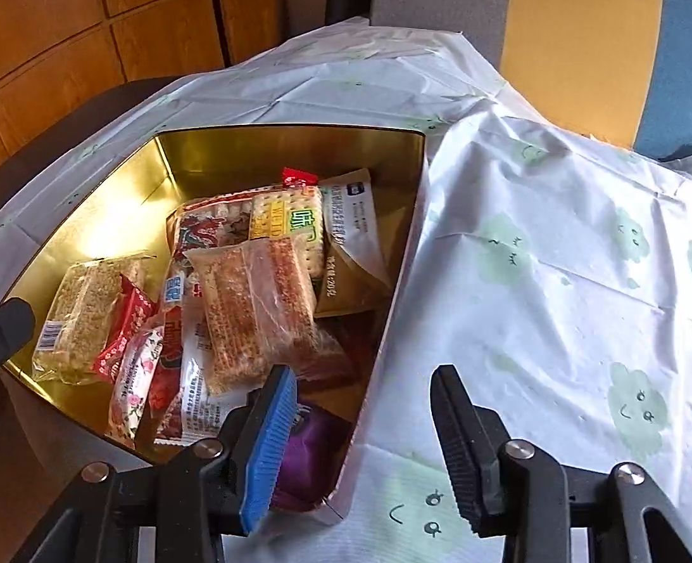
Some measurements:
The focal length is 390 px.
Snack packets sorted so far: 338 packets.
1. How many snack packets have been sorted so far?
So far, 338 packets have been sorted.
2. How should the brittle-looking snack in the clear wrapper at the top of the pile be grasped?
Gently, to avoid crushing it.
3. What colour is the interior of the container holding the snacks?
The interior of the container is gold.
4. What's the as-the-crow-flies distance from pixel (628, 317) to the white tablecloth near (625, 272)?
4.6 cm
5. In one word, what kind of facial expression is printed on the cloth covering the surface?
Smiling
